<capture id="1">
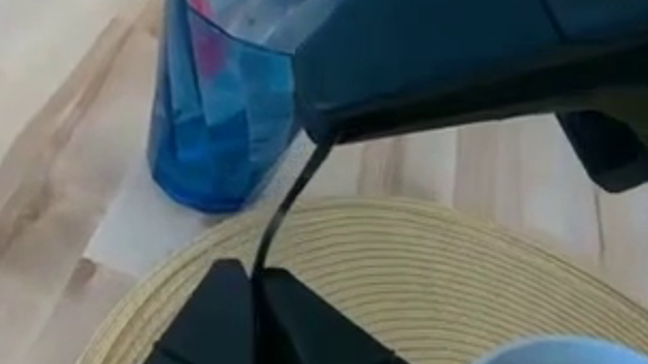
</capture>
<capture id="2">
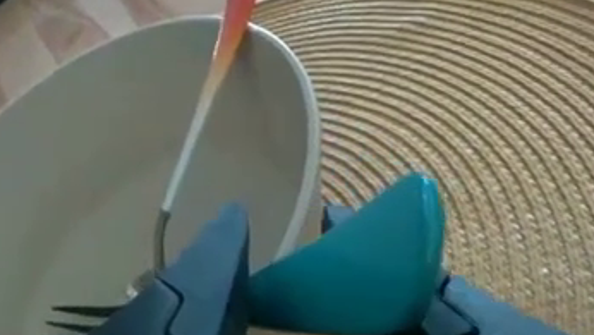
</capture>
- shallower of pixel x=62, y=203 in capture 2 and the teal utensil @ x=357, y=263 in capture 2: the teal utensil @ x=357, y=263 in capture 2
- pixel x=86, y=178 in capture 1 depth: 33.3 centimetres
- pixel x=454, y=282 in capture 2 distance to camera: 7.9 centimetres
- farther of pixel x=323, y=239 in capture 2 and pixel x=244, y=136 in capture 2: pixel x=244, y=136 in capture 2
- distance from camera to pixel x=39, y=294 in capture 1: 28.3 centimetres
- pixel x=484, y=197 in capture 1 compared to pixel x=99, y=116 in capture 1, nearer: pixel x=99, y=116 in capture 1
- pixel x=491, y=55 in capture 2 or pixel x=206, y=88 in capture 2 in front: pixel x=206, y=88 in capture 2
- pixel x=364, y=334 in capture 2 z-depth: 7.3 centimetres
